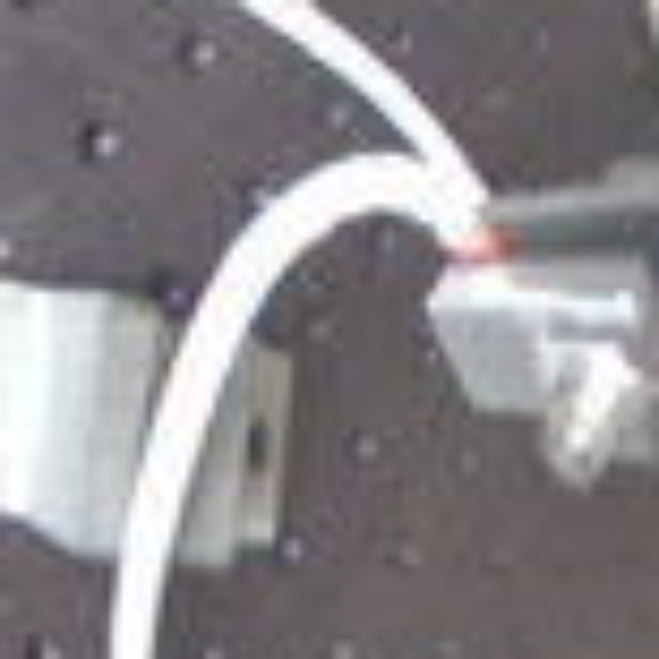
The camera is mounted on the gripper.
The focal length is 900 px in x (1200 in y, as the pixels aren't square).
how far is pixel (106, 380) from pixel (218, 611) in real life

5.8 centimeters

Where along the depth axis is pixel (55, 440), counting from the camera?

13.0 centimeters

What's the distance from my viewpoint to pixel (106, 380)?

12.2 centimeters

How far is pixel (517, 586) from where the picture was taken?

22.7 centimeters

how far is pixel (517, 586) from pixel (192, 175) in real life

12.2 centimeters

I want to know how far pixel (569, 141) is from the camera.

23.9 centimeters

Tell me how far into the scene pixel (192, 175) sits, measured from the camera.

16.1 centimeters

